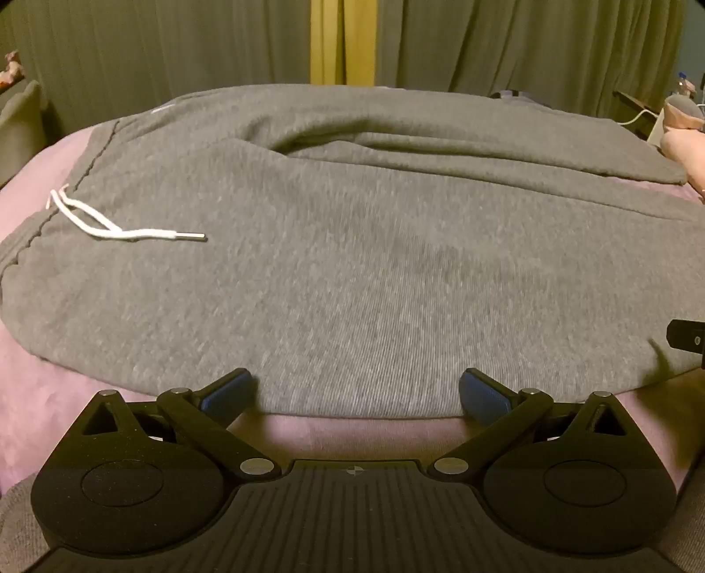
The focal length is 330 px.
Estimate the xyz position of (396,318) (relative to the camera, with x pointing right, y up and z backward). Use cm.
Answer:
(2.2, -1.3, -17.9)

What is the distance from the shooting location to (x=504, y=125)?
0.312 metres

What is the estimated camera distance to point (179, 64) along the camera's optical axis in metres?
0.778

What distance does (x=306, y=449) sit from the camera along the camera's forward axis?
0.141 m

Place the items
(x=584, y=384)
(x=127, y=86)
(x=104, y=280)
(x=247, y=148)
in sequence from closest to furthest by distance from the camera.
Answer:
(x=584, y=384)
(x=104, y=280)
(x=247, y=148)
(x=127, y=86)

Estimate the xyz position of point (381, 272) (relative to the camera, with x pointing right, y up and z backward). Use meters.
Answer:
(0.015, 0.013, -0.198)

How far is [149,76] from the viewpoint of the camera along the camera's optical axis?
0.818 m

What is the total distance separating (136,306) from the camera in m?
0.180

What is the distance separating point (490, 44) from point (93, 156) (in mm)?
1272

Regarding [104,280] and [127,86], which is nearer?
[104,280]

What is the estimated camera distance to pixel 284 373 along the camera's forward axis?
15.9 cm

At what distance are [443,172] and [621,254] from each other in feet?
0.568

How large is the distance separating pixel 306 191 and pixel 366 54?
3.107ft

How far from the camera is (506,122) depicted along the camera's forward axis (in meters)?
0.317

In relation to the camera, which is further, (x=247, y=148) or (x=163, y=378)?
(x=247, y=148)

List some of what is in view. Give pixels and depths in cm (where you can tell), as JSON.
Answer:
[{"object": "pink bedcover", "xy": [53, 396]}, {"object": "white drawstring", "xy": [131, 234], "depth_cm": 21.4}]

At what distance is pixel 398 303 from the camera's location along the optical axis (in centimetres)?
18.5
